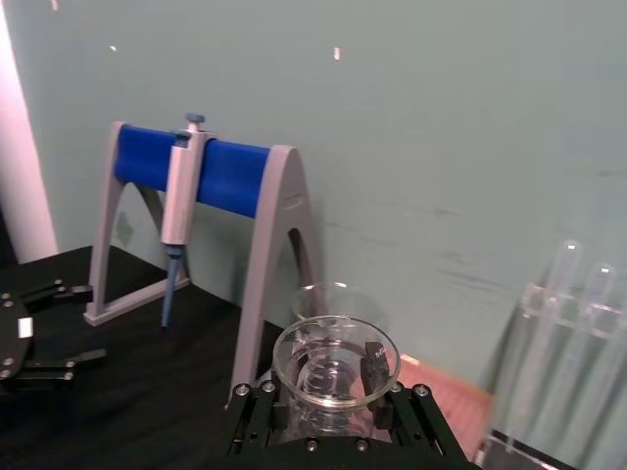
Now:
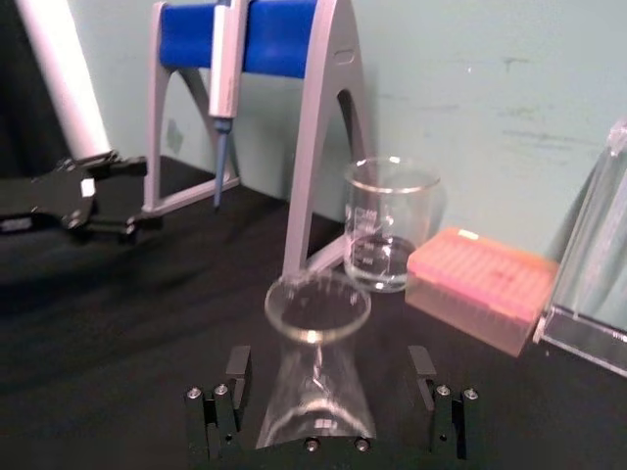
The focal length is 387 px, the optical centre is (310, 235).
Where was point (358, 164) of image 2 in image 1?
[306, 288]
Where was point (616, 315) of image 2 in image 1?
[544, 446]
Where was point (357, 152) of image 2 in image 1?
[305, 277]
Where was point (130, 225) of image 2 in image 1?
[69, 370]
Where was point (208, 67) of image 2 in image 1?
[163, 191]
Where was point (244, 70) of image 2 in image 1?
[198, 200]
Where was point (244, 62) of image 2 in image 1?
[198, 193]
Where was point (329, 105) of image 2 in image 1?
[279, 241]
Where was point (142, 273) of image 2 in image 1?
[78, 401]
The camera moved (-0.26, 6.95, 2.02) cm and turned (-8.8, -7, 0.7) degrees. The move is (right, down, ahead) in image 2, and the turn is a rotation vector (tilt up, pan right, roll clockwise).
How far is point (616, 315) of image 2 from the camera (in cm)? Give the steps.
Match in image 1: (544, 446)
Lens distortion: small
Without the rotation = (544, 446) rotated by (8.8, 7, -0.7) degrees = (596, 385)
Shift in y = 385 - 315 = 70 px
Pixels from centre = 385 - 235 = 150 px
Depth = (focal length · move down - pixels from centre · move ahead) / shift = (387 · 6.95 - 150 · 2.02) / 70 = (2689.65 - 303) / 70 = 2386.65 / 70 = 34.1 cm
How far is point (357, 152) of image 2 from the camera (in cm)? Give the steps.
Match in image 1: (305, 277)
Lens distortion: small
Without the rotation = (305, 277) rotated by (8.8, 7, -0.7) degrees = (353, 217)
Shift in y = 217 - 152 = 65 px
Pixels from centre = 217 - 235 = -18 px
Depth = (focal length · move down - pixels from centre · move ahead) / shift = (387 · 6.95 - (-18) · 2.02) / 65 = (2689.65 - (-36.36)) / 65 = 2726.01 / 65 = 41.9 cm
